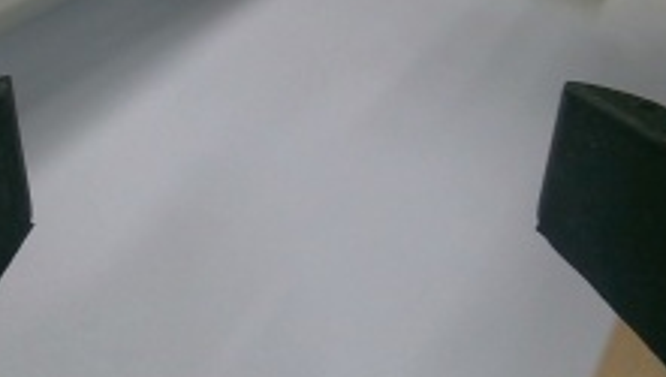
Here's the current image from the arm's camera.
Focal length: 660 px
Distance of point column 387, row 336 from the lens? Give it in cm. Just the number.

22.8

How far is point column 423, row 10 from point column 387, row 336? Give it in cm. Just the number.

17.8

What's the depth to point column 13, row 209? Give it in cm. Just the number.

9.3

